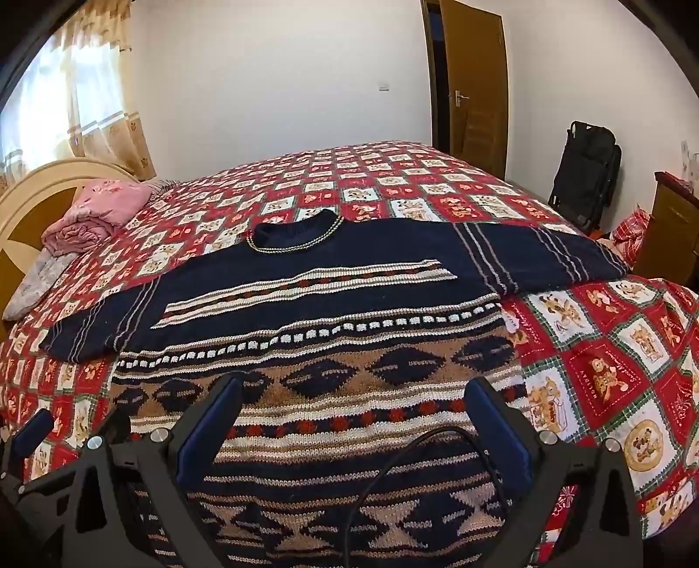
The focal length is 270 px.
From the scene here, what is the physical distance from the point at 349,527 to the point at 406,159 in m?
0.988

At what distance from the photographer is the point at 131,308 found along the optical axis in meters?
0.330

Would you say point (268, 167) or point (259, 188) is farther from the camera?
point (268, 167)

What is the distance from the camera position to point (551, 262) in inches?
12.03

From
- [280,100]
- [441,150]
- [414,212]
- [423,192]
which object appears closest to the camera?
[414,212]

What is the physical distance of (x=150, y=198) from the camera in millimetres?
1123

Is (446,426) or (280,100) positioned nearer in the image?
(446,426)

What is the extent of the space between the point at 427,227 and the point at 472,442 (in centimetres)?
31.9

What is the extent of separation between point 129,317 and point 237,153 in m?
2.088

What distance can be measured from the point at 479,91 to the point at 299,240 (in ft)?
8.070

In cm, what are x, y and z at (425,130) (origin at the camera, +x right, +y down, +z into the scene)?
(68.2, -156.8, 205.8)

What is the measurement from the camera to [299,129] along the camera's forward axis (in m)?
1.881

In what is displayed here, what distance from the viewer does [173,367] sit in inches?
9.41

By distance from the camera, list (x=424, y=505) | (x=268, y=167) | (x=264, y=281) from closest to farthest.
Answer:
(x=424, y=505) → (x=264, y=281) → (x=268, y=167)

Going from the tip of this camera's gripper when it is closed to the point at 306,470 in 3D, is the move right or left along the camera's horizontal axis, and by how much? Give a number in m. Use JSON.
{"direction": "left", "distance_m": 0.035}

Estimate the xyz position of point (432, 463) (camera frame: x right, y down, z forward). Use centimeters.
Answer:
(5.9, 12.0, 16.5)

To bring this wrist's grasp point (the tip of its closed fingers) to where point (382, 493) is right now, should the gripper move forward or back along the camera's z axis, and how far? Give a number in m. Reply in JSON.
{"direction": "forward", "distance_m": 0.025}

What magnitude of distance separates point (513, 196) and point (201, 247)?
0.734 metres

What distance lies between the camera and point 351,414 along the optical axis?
19.7 cm

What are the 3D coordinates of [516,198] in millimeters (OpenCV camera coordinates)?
(407, -253, 539)

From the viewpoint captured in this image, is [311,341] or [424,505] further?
[311,341]

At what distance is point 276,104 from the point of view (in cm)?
170.1

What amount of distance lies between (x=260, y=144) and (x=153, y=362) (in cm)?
218.9

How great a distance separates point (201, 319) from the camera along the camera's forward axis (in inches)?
11.45

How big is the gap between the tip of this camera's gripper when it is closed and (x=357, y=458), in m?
0.091

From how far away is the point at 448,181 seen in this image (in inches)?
24.84

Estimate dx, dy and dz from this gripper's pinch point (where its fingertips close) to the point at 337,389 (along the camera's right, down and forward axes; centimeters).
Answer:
(-1.3, 3.6, 8.2)
